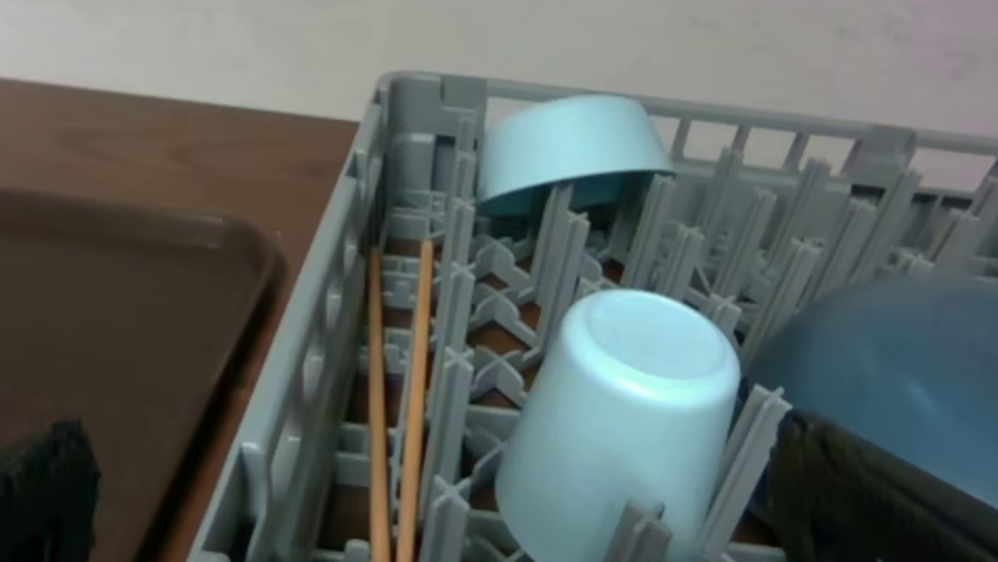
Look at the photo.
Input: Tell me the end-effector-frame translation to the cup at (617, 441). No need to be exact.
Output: Shift 6 centimetres to the right, 7 centimetres down and 9 centimetres forward.
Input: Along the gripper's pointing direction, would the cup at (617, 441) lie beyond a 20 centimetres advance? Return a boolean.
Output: False
